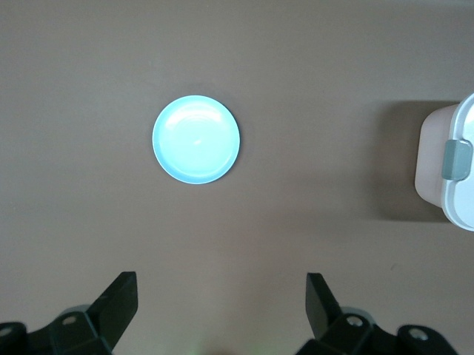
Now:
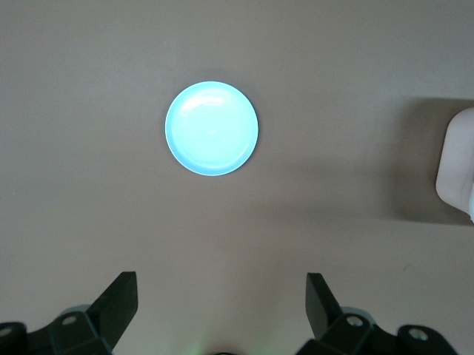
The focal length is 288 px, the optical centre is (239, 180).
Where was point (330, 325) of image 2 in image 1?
on the gripper
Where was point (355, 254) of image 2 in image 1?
[342, 255]
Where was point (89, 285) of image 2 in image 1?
[87, 294]
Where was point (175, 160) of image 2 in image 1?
[163, 171]
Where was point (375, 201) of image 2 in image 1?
[358, 202]
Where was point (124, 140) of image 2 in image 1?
[115, 154]
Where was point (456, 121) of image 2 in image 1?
[428, 122]
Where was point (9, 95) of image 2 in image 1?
[8, 117]
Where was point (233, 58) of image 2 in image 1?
[213, 73]
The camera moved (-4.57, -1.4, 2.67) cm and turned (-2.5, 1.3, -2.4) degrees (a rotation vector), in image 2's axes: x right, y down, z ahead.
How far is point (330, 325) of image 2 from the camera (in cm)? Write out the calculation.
Same point in image 1: it moves with the camera, so can't triangulate
Depth by eye: about 11.2 cm
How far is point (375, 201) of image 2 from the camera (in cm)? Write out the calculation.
Same point in image 1: (358, 202)
Lens distortion: small
With the camera's turn undone = (358, 202) rotated by (2.5, -1.3, 2.4) degrees = (349, 194)
Parallax in x = 349 - 375 = -26 px
Pixels from centre = 349 - 239 = 110 px
Depth = (focal length * move right - pixels from centre * move ahead) / parallax = (288 * (-4.57) - 110 * 2.67) / (-26) = (-1316.16 - 293.7) / (-26) = -1609.86 / (-26) = 61.9 cm
